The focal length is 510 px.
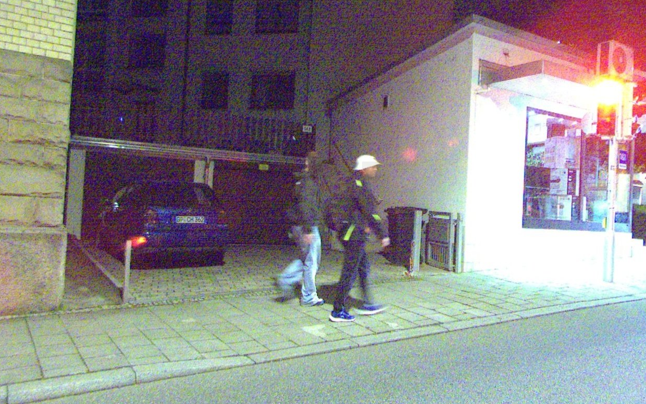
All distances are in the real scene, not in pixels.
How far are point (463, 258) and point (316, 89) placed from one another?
9.98 m

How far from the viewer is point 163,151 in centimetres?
1229

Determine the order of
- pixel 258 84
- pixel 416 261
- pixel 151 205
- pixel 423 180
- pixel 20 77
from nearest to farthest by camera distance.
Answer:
pixel 20 77, pixel 151 205, pixel 416 261, pixel 423 180, pixel 258 84

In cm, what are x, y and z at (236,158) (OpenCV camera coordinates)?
(-220, -106, 1285)

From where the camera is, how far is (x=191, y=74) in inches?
744

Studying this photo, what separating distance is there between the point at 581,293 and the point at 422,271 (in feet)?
7.49

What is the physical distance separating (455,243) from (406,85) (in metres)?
3.94

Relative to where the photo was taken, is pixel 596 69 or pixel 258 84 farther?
pixel 258 84

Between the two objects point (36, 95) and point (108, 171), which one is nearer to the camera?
point (36, 95)

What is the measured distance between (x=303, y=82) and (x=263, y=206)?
639 centimetres

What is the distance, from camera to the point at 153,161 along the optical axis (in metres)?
12.2

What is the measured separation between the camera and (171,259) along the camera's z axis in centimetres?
864

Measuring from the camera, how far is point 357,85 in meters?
14.1

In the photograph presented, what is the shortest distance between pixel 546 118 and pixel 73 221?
10899 mm

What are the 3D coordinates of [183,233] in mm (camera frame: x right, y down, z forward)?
(-2206, 475, 8012)

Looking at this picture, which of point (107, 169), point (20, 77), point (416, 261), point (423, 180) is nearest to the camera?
point (20, 77)

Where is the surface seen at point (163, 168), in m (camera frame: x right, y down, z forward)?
(-3.91, -0.79, 12.37)

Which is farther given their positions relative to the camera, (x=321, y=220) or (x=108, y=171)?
(x=108, y=171)

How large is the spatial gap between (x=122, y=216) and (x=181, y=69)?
12355 millimetres

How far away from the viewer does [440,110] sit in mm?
9876

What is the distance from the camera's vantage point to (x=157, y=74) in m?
18.8

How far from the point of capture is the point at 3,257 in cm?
517

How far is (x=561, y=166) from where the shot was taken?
36.2 ft
